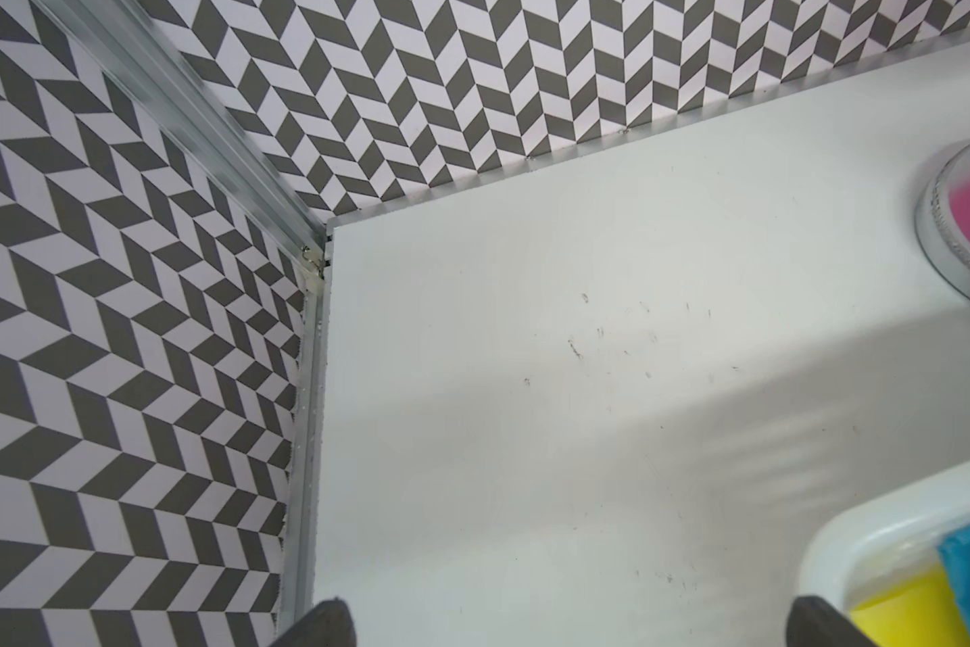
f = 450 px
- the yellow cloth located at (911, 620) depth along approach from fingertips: 8cm
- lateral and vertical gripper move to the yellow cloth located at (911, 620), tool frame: 19cm right and 13cm down
